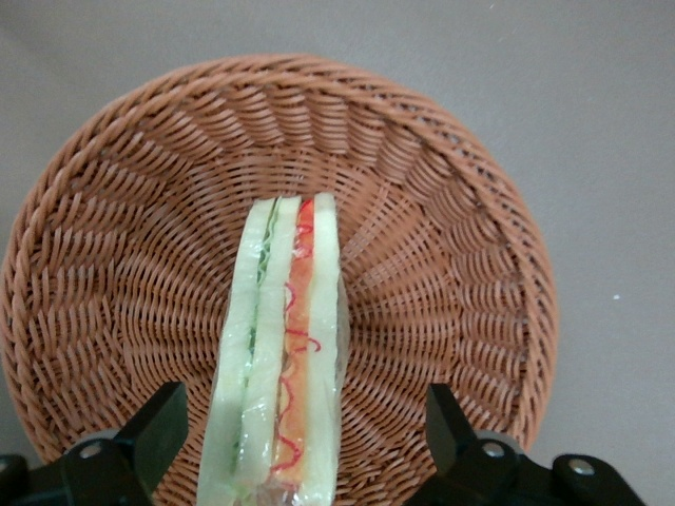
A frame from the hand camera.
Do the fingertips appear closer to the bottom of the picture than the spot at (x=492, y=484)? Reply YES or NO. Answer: NO.
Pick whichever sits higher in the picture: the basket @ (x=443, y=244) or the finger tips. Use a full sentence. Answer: The basket @ (x=443, y=244) is higher in the picture.
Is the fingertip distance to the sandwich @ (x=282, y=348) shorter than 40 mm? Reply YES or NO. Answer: YES
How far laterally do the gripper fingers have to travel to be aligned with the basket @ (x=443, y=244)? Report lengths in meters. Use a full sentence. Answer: The TCP must translate sideways to align with the basket @ (x=443, y=244), by 0.075 m to the right.
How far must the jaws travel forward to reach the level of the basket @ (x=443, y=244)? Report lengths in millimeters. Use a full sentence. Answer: Depth-wise, along the approach, the basket @ (x=443, y=244) lies in front of the fingers by 91 mm.
